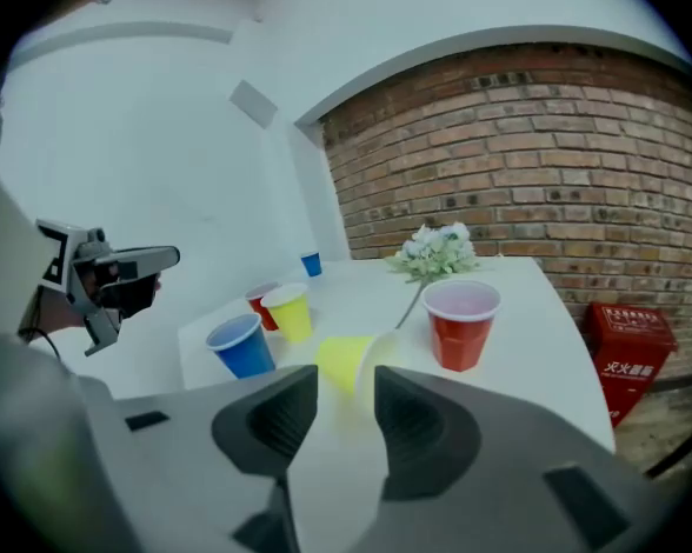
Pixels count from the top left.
What distance separates the yellow cup @ (293, 312) from the camera? Reply in plain English. Answer: Along the camera's viewing axis, the yellow cup @ (293, 312) is 24.2 cm out.
From the camera, how far is the blue cup @ (241, 347)? Reply in plain English. Answer: The camera is separated from the blue cup @ (241, 347) by 16.4 cm.
Pixel (376, 253) is less than 62 cm from camera, true? Write 1 for yes and 0 for no. Answer: 0
Range to the red cup @ (463, 321)? Reply in plain English. Answer: The picture puts the red cup @ (463, 321) at a depth of 12.2 cm.
